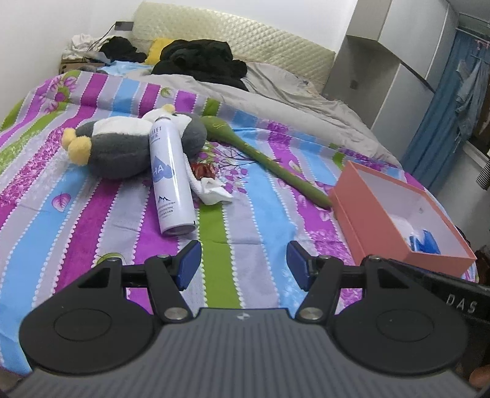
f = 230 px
Is the width of the white spray can near <176, 212> above 0.1 m?
Answer:
No.
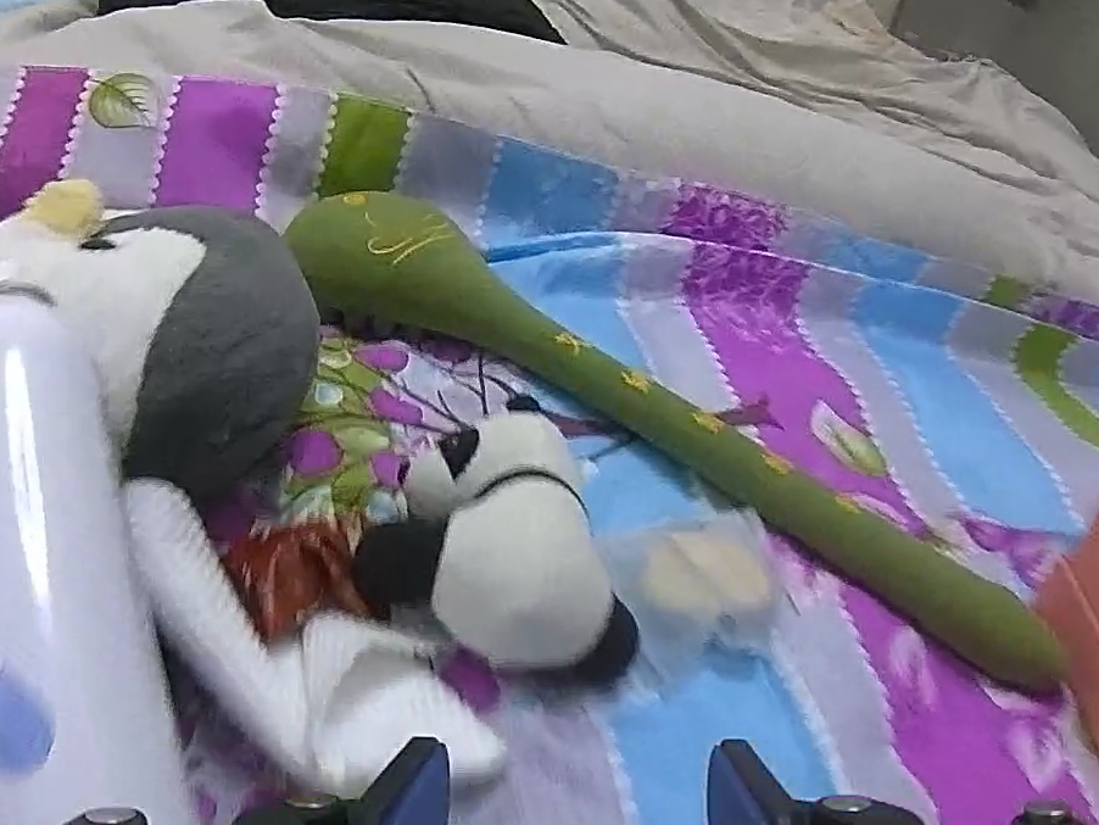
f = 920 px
Is the width of the small panda plush near <497, 550> above 0.03 m?
Answer:
Yes.
